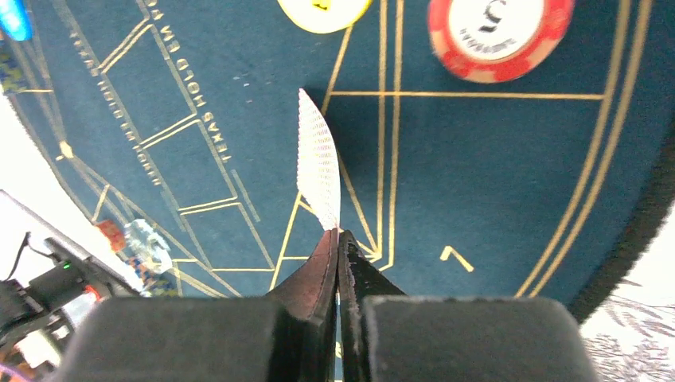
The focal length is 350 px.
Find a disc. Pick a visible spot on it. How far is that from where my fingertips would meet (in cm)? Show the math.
Where the fingertips would meet: pixel (338, 237), depth ≈ 14.9 cm
Disc: pixel (495, 36), depth ≈ 10.7 cm
Forward = object depth - fingertip depth = 10.7 - 14.9 = -4.2 cm
Right of the fingertips ≈ 4.9 cm
Down from the fingertips ≈ -6.8 cm
Total distance = √(forward² + right² + down²) = √((-4.2)² + 4.9² + (-6.8)²) = 9.4 cm
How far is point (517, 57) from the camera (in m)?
0.11
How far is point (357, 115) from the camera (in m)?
0.17
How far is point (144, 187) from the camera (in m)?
0.32
